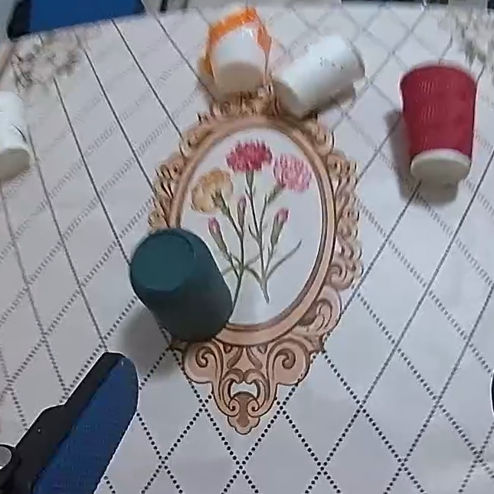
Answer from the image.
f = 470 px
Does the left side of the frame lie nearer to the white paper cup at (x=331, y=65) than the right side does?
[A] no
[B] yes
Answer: A
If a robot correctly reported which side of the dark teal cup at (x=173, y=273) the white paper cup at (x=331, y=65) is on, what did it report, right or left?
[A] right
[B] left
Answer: A
